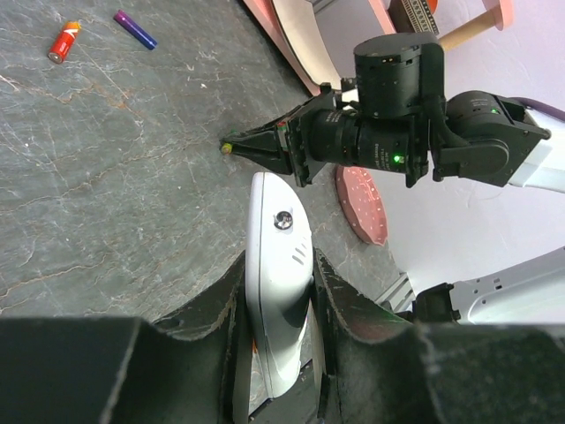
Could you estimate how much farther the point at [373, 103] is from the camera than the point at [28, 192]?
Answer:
~2.9 inches
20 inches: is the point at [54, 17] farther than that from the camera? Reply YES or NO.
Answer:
NO
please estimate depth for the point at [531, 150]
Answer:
~11.3 inches
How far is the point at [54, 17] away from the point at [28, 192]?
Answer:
~6.2 inches
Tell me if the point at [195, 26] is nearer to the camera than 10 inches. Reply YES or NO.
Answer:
NO
